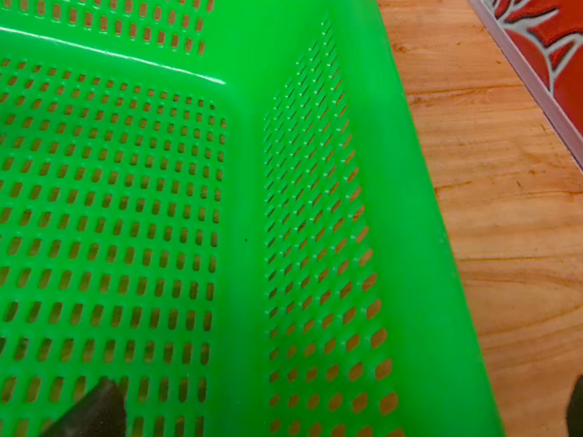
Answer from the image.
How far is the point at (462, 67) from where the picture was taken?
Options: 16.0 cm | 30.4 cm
30.4 cm
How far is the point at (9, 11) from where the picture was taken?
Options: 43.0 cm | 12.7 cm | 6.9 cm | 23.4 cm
23.4 cm
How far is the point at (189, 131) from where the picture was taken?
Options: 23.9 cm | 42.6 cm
23.9 cm
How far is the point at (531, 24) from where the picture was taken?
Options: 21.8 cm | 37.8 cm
37.8 cm
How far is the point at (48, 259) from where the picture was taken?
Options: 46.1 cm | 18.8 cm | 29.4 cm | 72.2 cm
18.8 cm
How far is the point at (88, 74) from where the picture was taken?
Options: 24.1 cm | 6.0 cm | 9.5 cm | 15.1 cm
24.1 cm
